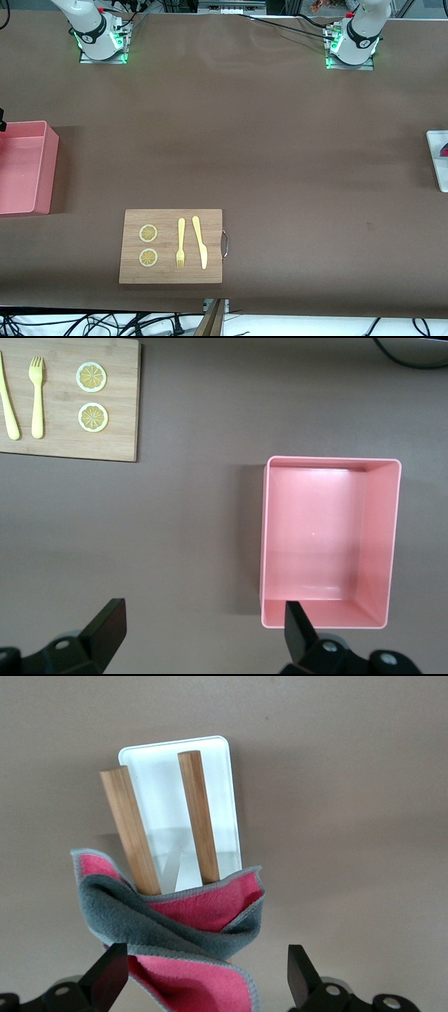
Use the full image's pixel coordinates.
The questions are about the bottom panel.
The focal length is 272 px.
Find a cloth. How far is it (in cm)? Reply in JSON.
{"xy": [188, 955], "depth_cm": 17.1}
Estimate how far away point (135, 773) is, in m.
0.269
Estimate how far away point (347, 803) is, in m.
0.298
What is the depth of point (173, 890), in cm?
24.5
